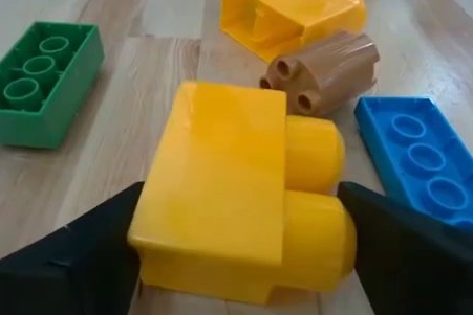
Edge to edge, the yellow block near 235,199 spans 5.5 centimeters.
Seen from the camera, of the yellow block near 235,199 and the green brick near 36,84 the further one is the green brick.
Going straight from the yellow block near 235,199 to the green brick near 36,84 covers 9.7 centimeters.
